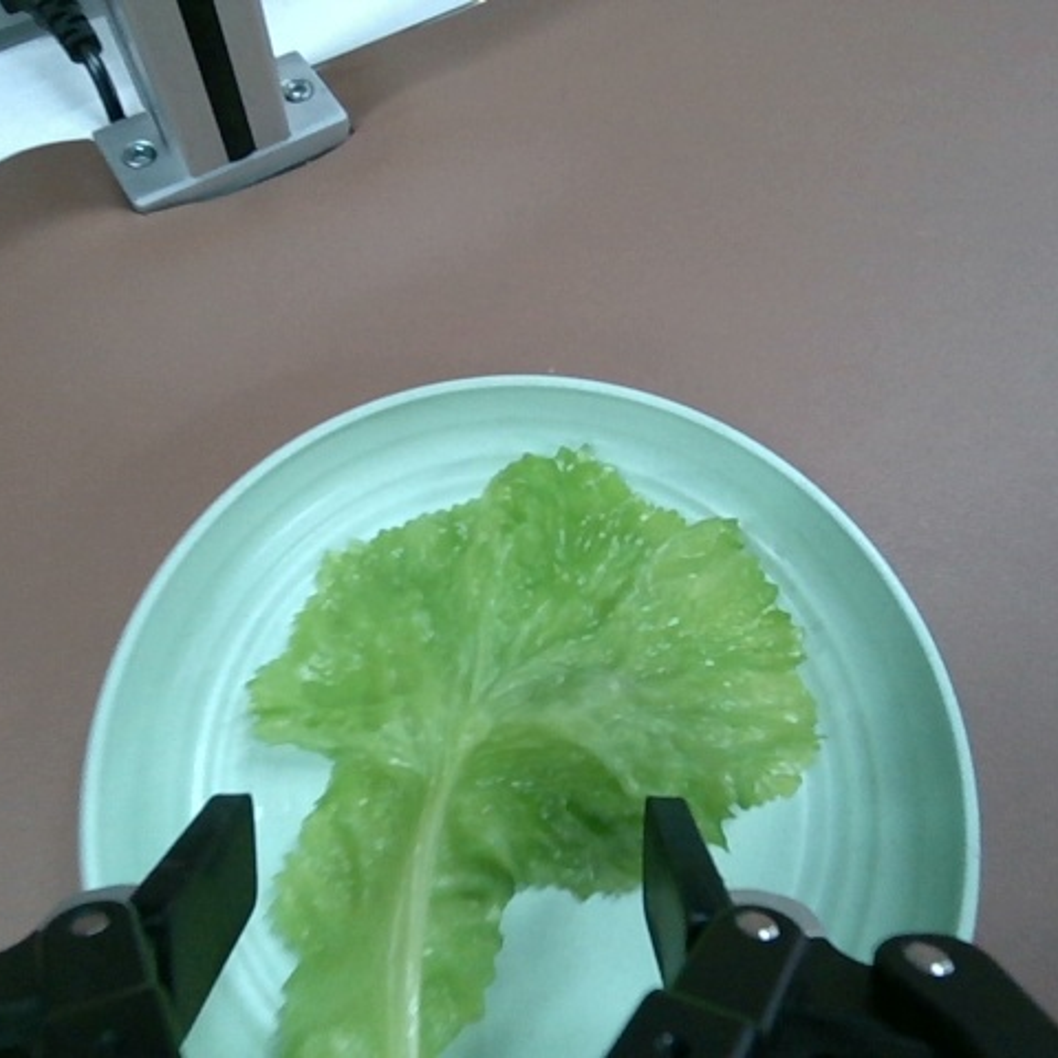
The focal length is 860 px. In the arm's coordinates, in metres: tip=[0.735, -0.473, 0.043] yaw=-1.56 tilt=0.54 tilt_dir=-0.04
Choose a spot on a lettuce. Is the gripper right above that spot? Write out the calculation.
Lettuce: at (538, 686)
Where the gripper would land: (451, 870)
Gap right in the picture ≈ 0.020 m
Gap up in the picture ≈ 0.038 m
Picture right, in the arm's axes = (cos(yaw), sin(yaw)) = (cos(-1.56), sin(-1.56)) = (0.011, -1.000)
Picture up, in the arm's axes = (-sin(yaw), cos(yaw)) = (1.000, 0.011)
Move = gap right × picture right + gap up × picture up = 0.020 × (0.011, -1.000) + 0.038 × (1.000, 0.011) = (0.038, -0.020) m
Target = tip + move = (0.735, -0.473) + (0.038, -0.020) = (0.773, -0.493) m
Length of the move = √(0.038² + (-0.020)²) = 0.043 m
Lined up (within 0.02 m)? 0.043 ≥ 0.02, so no
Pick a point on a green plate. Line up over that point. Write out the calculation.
Green plate: at (186, 642)
Where the gripper would land: (451, 870)
Gap right in the picture ≈ -0.064 m
Gap up in the picture ≈ 0.053 m
Picture right, in the arm's axes = (cos(yaw), sin(yaw)) = (cos(-1.56), sin(-1.56)) = (0.011, -1.000)
Picture up, in the arm's axes = (-sin(yaw), cos(yaw)) = (1.000, 0.011)
Move = gap right × picture right + gap up × picture up = -0.064 × (0.011, -1.000) + 0.053 × (1.000, 0.011) = (0.052, 0.065) m
Target = tip + move = (0.735, -0.473) + (0.052, 0.065) = (0.787, -0.408) m
Length of the move = √(0.052² + 0.065²) = 0.083 m
Lined up before moving (within 0.02 m)? 0.083 ≥ 0.02, so no
